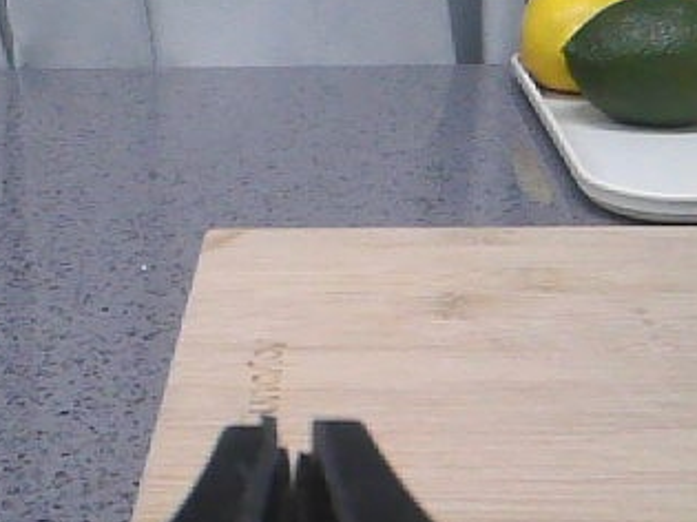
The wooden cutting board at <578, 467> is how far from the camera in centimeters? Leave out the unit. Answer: 25.1
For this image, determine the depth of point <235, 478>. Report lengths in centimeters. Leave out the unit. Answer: 10.5
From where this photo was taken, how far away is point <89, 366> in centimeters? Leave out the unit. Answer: 32.5
